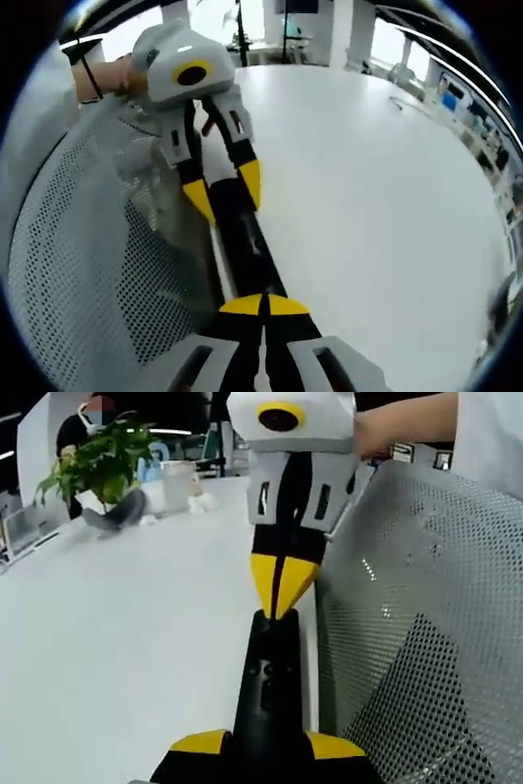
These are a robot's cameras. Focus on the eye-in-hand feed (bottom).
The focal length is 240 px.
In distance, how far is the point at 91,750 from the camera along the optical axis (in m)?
0.097

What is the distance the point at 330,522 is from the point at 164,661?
0.522ft

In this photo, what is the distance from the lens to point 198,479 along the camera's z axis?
56.8 centimetres

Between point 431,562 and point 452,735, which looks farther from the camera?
point 431,562

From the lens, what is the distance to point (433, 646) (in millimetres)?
124

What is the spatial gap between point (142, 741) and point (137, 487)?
0.625 meters

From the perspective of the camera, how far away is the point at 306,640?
18.4cm

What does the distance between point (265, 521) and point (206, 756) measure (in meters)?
0.150

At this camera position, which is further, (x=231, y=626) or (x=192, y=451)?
(x=192, y=451)

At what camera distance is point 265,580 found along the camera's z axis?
169 mm

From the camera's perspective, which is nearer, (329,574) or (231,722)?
(231,722)

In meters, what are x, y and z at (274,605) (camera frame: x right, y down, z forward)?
(0.010, 0.013, 0.174)

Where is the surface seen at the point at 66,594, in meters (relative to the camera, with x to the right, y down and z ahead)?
(-0.290, -0.001, 0.265)

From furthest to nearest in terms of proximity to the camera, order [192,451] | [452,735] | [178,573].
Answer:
[192,451], [178,573], [452,735]

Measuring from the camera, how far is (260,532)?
0.558 ft

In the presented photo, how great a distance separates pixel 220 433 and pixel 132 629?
1735 millimetres

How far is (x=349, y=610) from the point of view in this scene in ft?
0.659

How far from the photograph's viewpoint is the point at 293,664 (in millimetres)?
146

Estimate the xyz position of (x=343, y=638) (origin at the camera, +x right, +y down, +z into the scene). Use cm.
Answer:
(7.0, 4.2, 19.0)

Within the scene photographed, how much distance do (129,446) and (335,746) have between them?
27.50 inches

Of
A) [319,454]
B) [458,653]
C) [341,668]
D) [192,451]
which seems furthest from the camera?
[192,451]

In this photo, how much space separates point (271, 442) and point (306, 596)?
148mm

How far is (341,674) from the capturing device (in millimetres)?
169
